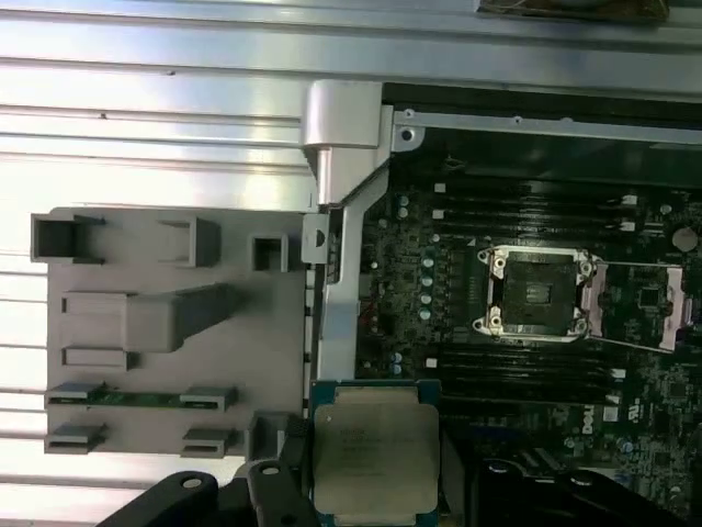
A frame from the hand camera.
Of the surface at (602,496) and the surface at (248,46), which lies nearer to the camera?
the surface at (602,496)
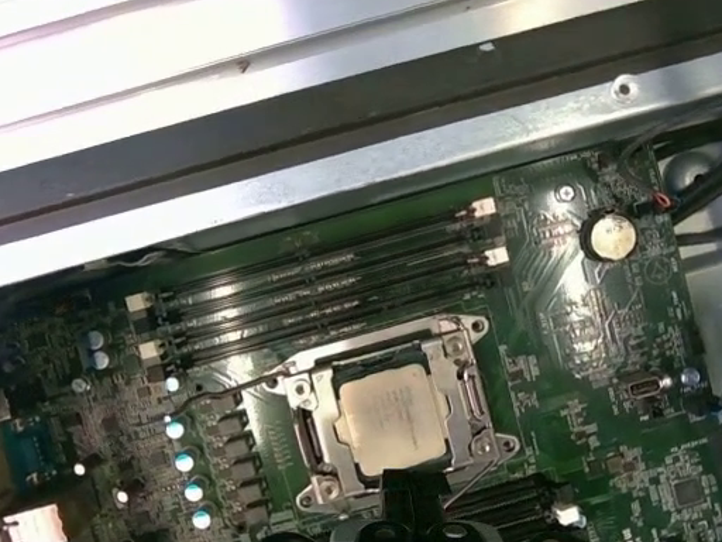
Of the surface at (109,243) and the surface at (78,369), which lies nearer to the camera?
the surface at (109,243)
